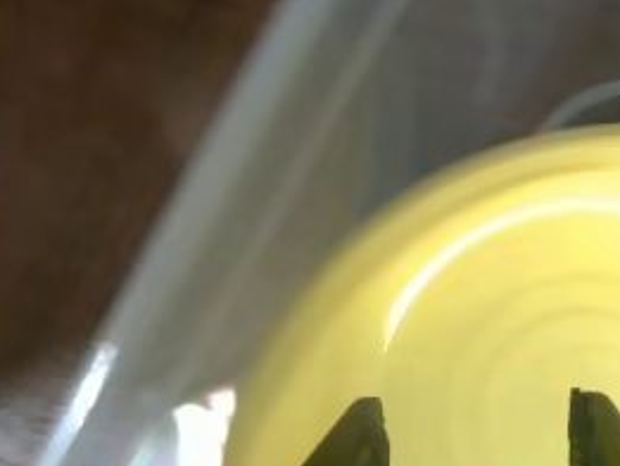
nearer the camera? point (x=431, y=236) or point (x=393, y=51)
Point (x=431, y=236)
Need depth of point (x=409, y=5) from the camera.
7.2 inches
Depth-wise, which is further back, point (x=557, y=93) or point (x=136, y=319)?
Point (x=136, y=319)
